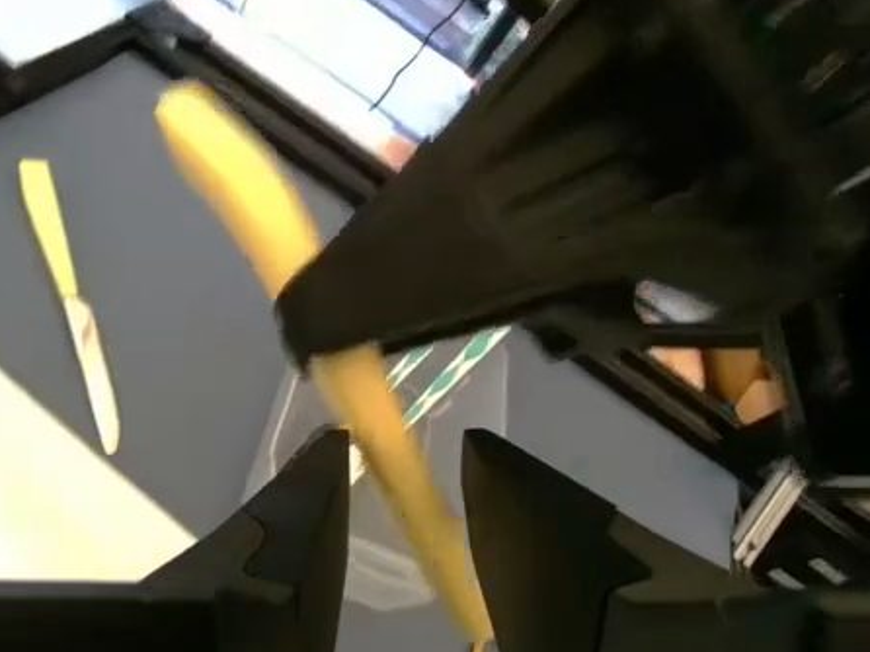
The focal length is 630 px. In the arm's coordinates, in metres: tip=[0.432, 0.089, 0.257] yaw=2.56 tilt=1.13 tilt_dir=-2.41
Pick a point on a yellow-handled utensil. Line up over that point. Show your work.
Yellow-handled utensil: at (350, 385)
Going straight down, the gripper lands at: (403, 454)
Gap right in the picture ≈ -0.013 m
Gap up in the picture ≈ 0.007 m
Picture right, in the arm's axes = (cos(yaw), sin(yaw)) = (cos(2.56), sin(2.56)) = (-0.836, 0.549)
Picture up, in the arm's axes = (-sin(yaw), cos(yaw)) = (-0.549, -0.836)
Move = gap right × picture right + gap up × picture up = -0.013 × (-0.836, 0.549) + 0.007 × (-0.549, -0.836) = (0.007, -0.013) m
New position = tip + move = (0.432, 0.089) + (0.007, -0.013) = (0.439, 0.076) m
Distance to move = √(0.007² + (-0.013)²) = 0.015 m
Lined up already (within 0.02 m)? 0.015 < 0.02, so yes
